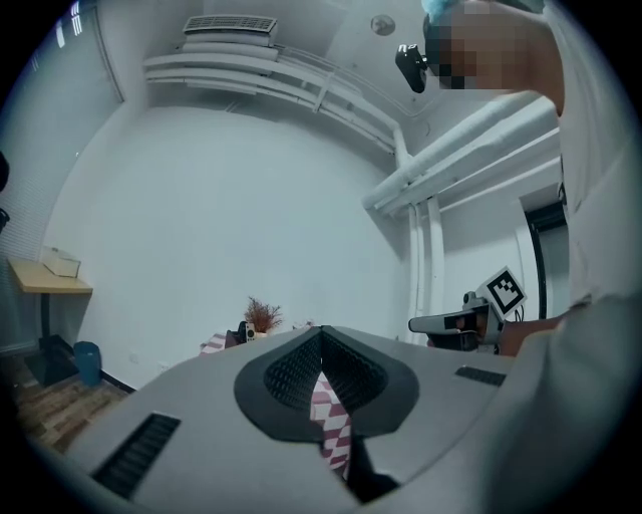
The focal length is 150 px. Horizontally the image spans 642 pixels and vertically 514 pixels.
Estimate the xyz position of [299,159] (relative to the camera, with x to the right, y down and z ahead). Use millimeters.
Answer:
(-179, -854, 1200)

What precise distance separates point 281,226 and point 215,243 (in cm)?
45.2

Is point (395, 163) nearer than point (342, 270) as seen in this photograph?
No

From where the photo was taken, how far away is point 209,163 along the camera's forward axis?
89.3 centimetres

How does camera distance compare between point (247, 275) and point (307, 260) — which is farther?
point (307, 260)

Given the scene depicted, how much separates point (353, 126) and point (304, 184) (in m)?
0.82

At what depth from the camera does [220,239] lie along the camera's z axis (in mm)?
861

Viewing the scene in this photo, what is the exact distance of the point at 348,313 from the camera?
111.1 centimetres

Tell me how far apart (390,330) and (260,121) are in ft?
7.70

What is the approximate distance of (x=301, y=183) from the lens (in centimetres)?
116.0

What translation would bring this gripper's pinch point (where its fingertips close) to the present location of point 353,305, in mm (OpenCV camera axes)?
(258, 340, 1030)

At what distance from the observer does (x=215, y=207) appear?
875 mm

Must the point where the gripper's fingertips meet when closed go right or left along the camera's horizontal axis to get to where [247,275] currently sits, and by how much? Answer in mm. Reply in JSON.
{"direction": "left", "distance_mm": 461}

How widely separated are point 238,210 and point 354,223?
930mm

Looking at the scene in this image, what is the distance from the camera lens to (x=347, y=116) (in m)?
1.12

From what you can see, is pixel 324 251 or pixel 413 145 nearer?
pixel 324 251

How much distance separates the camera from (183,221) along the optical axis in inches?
30.59

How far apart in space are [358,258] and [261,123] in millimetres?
1561

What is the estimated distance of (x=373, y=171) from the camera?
61.58 inches

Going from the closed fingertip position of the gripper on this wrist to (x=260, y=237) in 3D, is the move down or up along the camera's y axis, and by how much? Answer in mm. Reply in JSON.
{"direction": "up", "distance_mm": 175}

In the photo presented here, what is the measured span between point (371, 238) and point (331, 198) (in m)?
0.51

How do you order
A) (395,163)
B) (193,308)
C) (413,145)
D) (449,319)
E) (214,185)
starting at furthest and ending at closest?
(395,163), (413,145), (214,185), (193,308), (449,319)

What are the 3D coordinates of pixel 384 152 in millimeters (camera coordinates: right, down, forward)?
(902, -1441, 1771)

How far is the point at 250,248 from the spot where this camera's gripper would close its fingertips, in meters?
0.94

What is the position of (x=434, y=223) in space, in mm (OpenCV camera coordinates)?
(870, -244, 972)

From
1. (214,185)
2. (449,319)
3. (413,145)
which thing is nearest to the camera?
(449,319)

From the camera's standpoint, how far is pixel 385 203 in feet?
4.43
